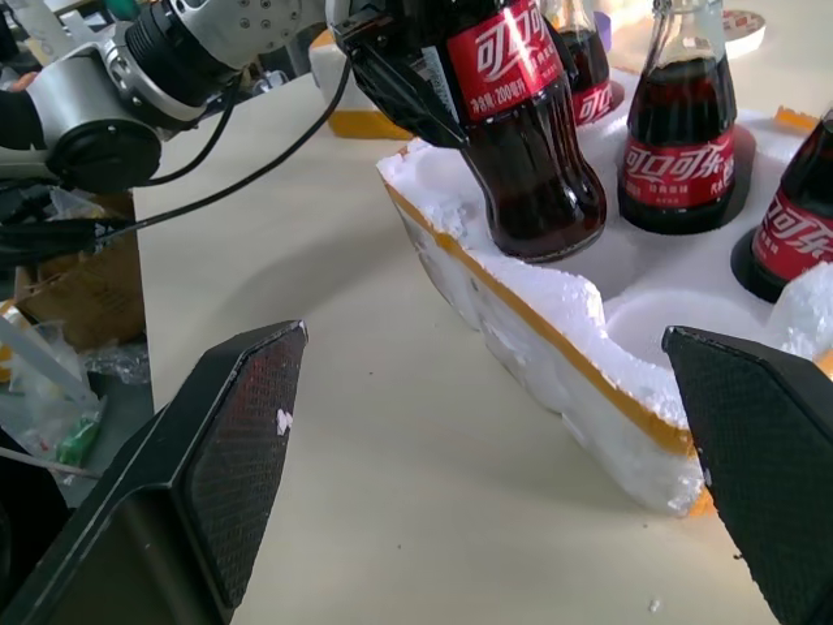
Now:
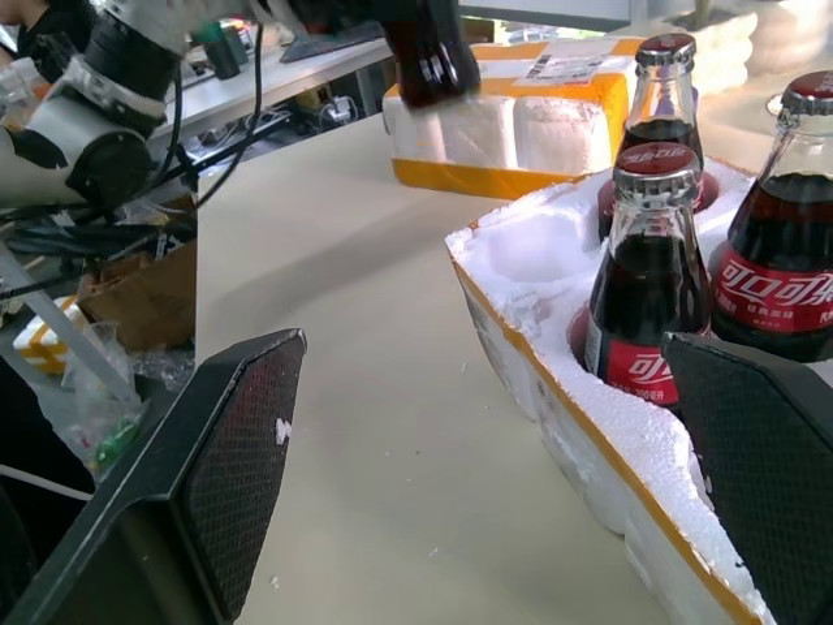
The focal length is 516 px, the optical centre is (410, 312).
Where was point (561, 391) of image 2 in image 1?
[488, 275]
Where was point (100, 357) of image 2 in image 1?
[49, 357]
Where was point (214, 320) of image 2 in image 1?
[161, 284]
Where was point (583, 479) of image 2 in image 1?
[521, 364]
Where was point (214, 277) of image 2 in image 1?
[156, 245]
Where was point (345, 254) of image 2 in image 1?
[287, 208]
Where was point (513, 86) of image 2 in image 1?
hidden
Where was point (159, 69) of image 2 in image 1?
moved
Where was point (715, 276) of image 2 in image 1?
[621, 166]
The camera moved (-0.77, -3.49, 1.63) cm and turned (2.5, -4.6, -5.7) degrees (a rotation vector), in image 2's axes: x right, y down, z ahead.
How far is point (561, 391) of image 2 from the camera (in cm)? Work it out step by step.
Match in image 1: (488, 275)
Lens distortion: small
With the camera's turn undone = (488, 275) rotated by (-2.5, 4.6, 5.7) degrees = (533, 307)
Disparity in y = 307 - 391 = -84 px
Pixels from centre = 307 - 312 = -5 px
Depth = (focal length * move down - pixels from centre * move ahead) / disparity = (516 * (-3.49) - (-5) * 1.63) / (-84) = (-1800.84 - (-8.15)) / (-84) = -1792.69 / (-84) = 21.3 cm
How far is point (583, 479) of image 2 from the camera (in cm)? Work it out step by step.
Match in image 1: (521, 364)
Lens distortion: small
With the camera's turn undone = (521, 364) rotated by (-2.5, 4.6, 5.7) degrees = (559, 401)
Disparity in y = 401 - 479 = -78 px
Pixels from centre = 401 - 312 = 89 px
Depth = (focal length * move down - pixels from centre * move ahead) / disparity = (516 * (-3.49) - 89 * 1.63) / (-78) = (-1800.84 - 145.07) / (-78) = -1945.91 / (-78) = 24.9 cm
